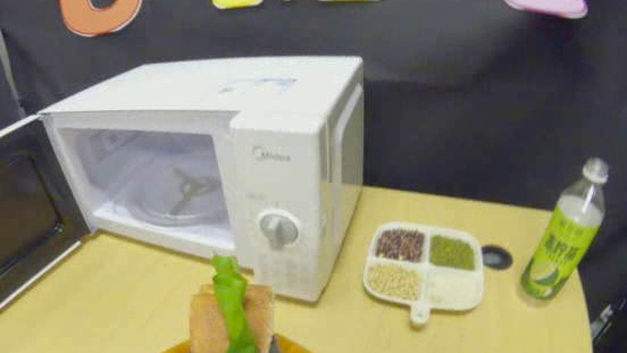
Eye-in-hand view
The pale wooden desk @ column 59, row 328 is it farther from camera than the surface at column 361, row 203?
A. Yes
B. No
B
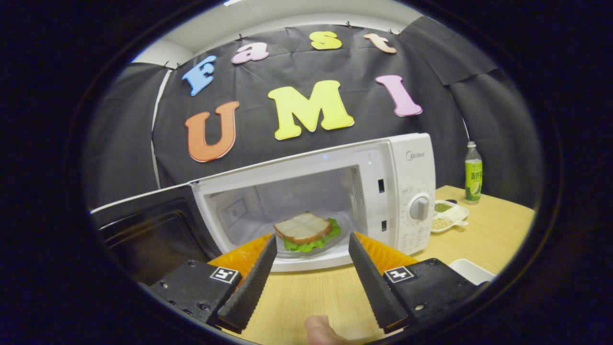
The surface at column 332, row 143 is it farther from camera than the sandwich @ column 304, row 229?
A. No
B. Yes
B
